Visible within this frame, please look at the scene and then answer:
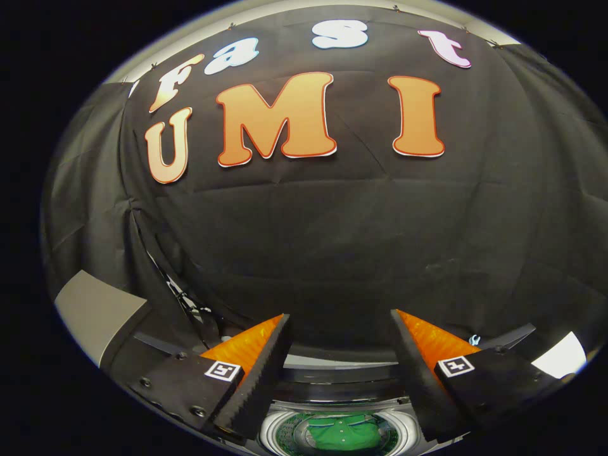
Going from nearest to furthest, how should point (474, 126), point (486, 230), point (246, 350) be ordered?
point (246, 350) < point (474, 126) < point (486, 230)

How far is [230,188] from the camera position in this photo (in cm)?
66.8

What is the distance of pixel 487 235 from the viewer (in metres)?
0.518

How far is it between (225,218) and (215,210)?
0.055 m

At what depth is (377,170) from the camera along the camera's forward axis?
1.815ft

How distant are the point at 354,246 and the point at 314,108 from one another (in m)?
0.525

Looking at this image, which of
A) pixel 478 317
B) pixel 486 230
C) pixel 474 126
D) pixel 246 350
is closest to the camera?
pixel 246 350

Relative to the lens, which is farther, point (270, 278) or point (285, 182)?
point (270, 278)

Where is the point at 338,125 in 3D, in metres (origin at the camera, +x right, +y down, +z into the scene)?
(0.087, -0.345, 0.522)

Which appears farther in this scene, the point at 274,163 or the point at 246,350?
the point at 274,163

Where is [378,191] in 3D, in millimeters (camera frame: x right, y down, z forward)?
(220, -128, 577)

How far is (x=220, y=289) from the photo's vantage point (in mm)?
920

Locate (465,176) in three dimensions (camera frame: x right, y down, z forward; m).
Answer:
(0.505, -0.199, 0.482)

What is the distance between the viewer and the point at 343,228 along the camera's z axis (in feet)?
2.123

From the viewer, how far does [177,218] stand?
30.55 inches

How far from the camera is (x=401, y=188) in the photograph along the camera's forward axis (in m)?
0.555

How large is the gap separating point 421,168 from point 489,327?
3.550 ft

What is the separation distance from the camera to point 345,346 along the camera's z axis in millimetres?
876

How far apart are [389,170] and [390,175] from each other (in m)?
0.016

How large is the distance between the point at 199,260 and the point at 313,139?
76.6 cm

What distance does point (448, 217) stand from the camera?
1.794ft

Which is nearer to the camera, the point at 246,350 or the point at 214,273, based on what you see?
the point at 246,350

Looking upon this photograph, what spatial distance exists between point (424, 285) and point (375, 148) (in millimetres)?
598
